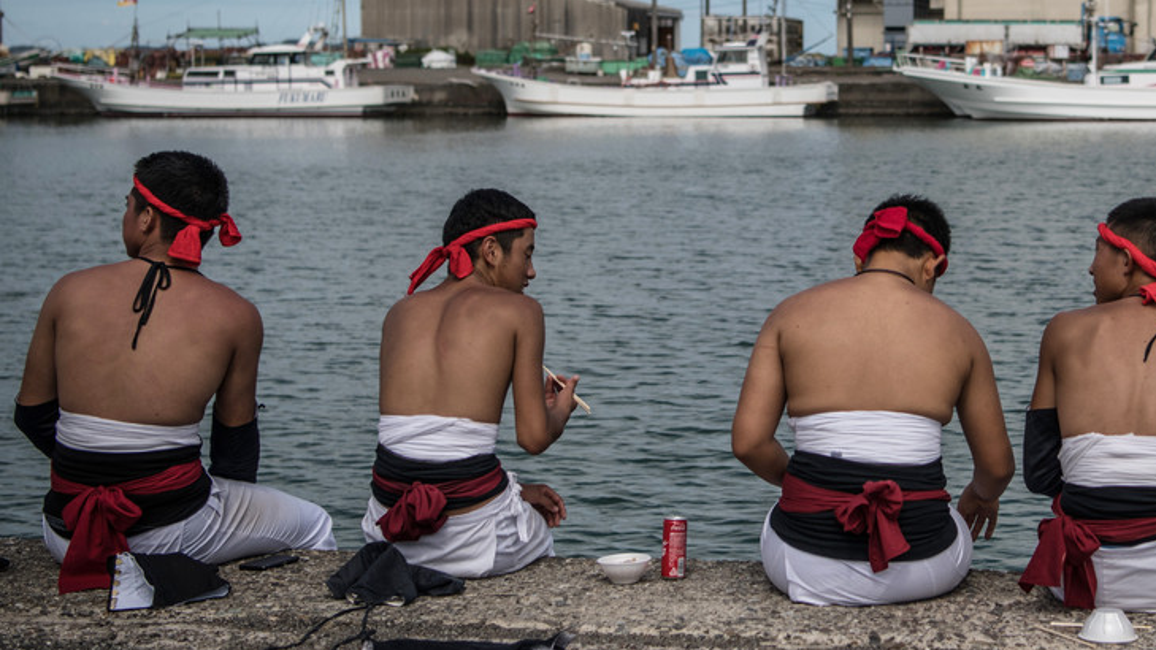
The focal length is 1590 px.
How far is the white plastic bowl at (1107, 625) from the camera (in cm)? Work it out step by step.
Edge pixels: (1077, 635), (1137, 635)
Real span ≈ 16.1 cm
Span in pixels = 1137 - 1077 = 60 px
Distance from the camera = focal length × real span / span in pixels = 1590 × 16.1 / 60 = 426.7 cm
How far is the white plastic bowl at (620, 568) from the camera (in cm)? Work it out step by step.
Edge pixels: (597, 563), (651, 558)
Real span ≈ 16.6 cm
Span in pixels = √((651 - 597)² + (563 - 558)²) = 54 px
Distance from the camera = focal length × real span / span in pixels = 1590 × 16.6 / 54 = 488.8 cm
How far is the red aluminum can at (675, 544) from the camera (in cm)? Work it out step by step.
Edge pixels: (675, 516), (672, 580)
Real span ≈ 20.1 cm
Span in pixels = √((675 - 672)² + (580 - 516)²) = 64 px
Distance from the camera = focal length × real span / span in pixels = 1590 × 20.1 / 64 = 499.4 cm
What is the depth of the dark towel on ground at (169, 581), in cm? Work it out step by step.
Edge pixels: (110, 596), (229, 585)
Real span ≈ 34.7 cm
Span in pixels = √((229 - 110)² + (596 - 585)²) = 120 px
Distance from the camera = focal length × real span / span in pixels = 1590 × 34.7 / 120 = 459.8 cm
